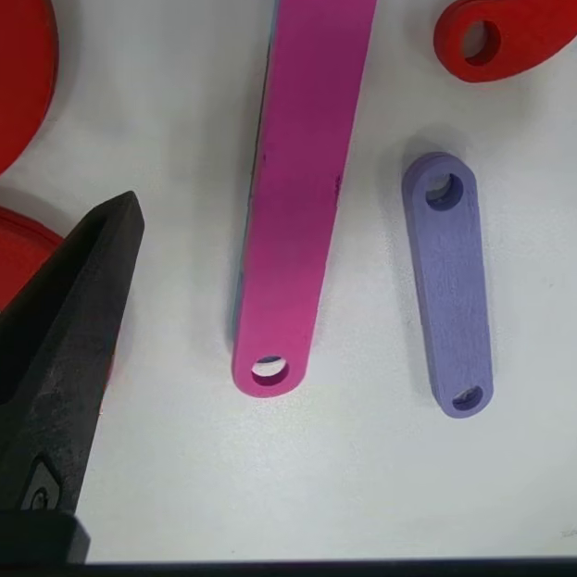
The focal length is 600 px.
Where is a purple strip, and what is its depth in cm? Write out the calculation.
Pixel: (452, 281)
Endpoints: (416, 289), (484, 281)
Size in pixels = sqrt((484 - 416)^2 + (289 - 281)^2) = 68 px
Real size ≈ 2.0 cm
Distance = focal length * real size / size in pixels = 600 * 2.0 / 68 = 17.6 cm
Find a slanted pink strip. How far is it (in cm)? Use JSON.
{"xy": [304, 143], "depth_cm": 13.5}
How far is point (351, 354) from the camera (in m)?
0.174
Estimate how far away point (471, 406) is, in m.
0.188
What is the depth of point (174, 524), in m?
0.187
